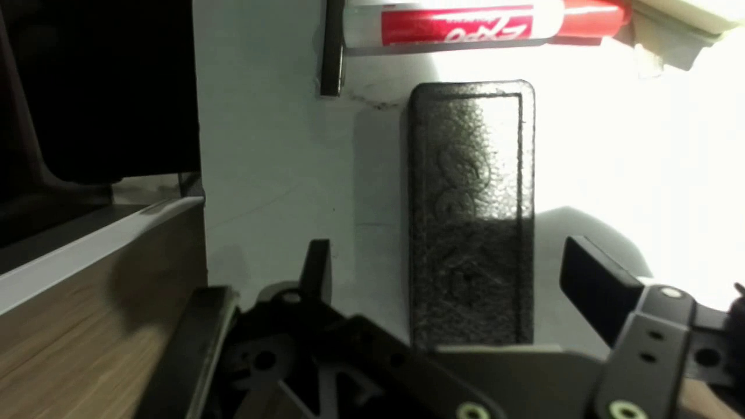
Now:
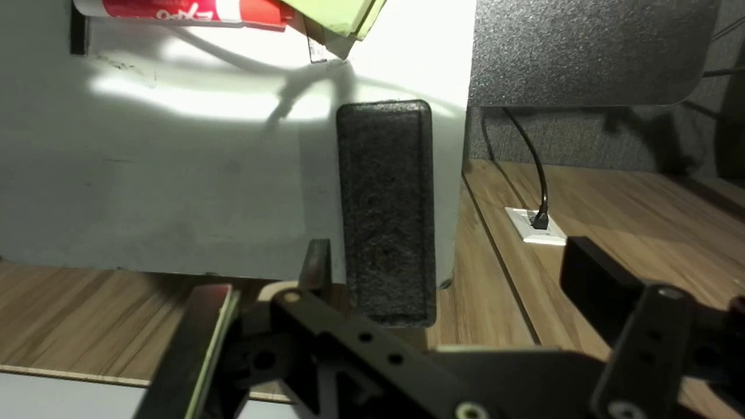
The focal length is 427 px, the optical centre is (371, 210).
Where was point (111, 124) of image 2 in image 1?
[365, 178]
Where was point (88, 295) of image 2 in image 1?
hidden
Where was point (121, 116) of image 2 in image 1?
[379, 168]
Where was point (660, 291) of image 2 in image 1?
on the gripper
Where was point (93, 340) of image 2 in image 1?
out of view
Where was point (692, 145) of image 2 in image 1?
out of view
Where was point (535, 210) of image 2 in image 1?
hidden
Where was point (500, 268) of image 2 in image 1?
hidden
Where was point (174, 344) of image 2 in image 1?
on the gripper
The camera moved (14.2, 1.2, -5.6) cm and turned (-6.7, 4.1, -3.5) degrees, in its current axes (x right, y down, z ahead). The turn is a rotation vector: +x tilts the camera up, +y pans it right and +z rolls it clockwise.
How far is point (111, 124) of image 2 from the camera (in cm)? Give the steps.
Same point in image 1: (365, 178)
Lens distortion: small
Corrected for the turn = (365, 178) rotated by (6.7, -4.1, 3.5) degrees = (338, 126)
Shift in x = 338 - 111 = 227 px
Pixels from centre = 338 - 371 = -33 px
Depth = (focal length · move right - pixels from centre · move ahead) / shift = (427 · 14.2 - (-33) · (-5.6)) / 227 = (6063.4 - 184.8) / 227 = 5878.6 / 227 = 25.9 cm
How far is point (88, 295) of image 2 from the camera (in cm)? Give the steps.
Same point in image 1: hidden, so can't triangulate
Depth by eye ≈ 51.1 cm
